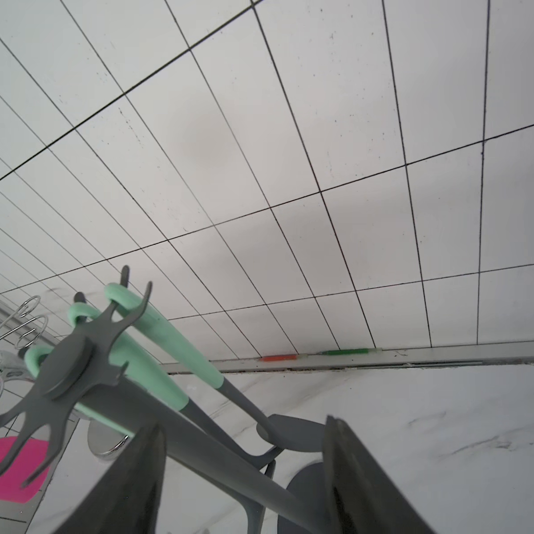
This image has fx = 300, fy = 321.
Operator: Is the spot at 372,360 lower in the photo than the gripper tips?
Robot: No
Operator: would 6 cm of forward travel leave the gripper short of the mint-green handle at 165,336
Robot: Yes
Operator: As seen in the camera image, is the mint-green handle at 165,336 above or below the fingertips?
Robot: Above
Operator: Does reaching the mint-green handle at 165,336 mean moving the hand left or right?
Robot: Left
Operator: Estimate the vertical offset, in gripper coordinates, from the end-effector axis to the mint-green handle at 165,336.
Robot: Down by 2.8 cm
